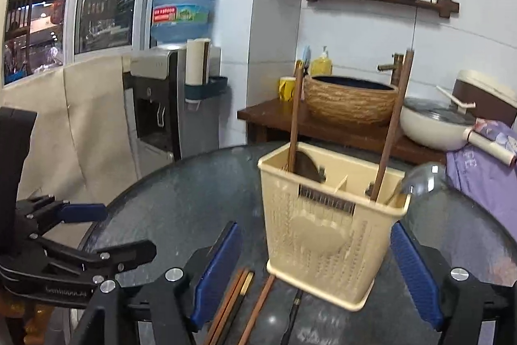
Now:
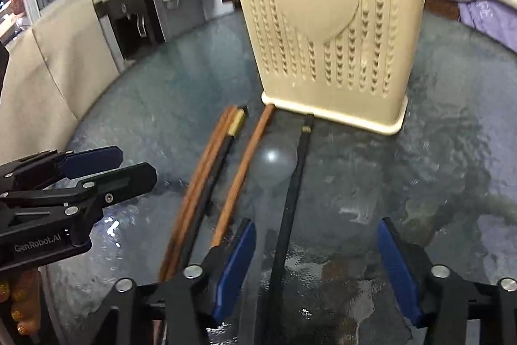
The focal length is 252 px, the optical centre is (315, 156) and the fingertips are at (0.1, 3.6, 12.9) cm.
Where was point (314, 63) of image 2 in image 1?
[309, 264]
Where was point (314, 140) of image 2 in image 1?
[302, 308]
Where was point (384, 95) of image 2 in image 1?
[353, 289]
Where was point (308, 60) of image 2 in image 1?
[305, 261]
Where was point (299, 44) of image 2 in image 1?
[301, 251]
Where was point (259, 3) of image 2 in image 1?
[278, 214]
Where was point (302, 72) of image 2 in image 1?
[299, 265]
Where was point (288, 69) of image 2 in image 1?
[290, 259]
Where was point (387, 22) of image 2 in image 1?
[362, 254]
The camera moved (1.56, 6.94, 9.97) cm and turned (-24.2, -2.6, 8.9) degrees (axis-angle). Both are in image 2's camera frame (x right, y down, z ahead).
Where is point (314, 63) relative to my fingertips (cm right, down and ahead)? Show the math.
Same point in image 1: (309, 264)
Lens distortion: too large to triangulate
Depth by eye ≈ 18.2 cm
Right of the camera ≈ 0.0 cm
Down from the camera ≈ -7.0 cm
From the fingertips = (right, down, depth) − fingertips = (0.0, -7.0, 18.2) − (0.1, 3.6, 12.9) = (-0.1, -10.6, 5.3) cm
Between the fingers? no
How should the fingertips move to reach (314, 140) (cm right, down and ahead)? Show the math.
Same point in image 1: (302, 308)
Lens distortion: too large to triangulate
Depth by eye ≈ 20.0 cm
Right of the camera = (x − centre x) × depth ÷ focal length = (314 − 315) × 20.0 ÷ 252 = -0.1 cm
Down from the camera = (y − centre y) × depth ÷ focal length = (140 − 156) × 20.0 ÷ 252 = -1.3 cm
From the fingertips = (right, down, depth) − fingertips = (-0.1, -1.3, 20.0) − (0.1, 3.6, 12.9) = (-0.2, -4.9, 7.1) cm
Between the fingers? no
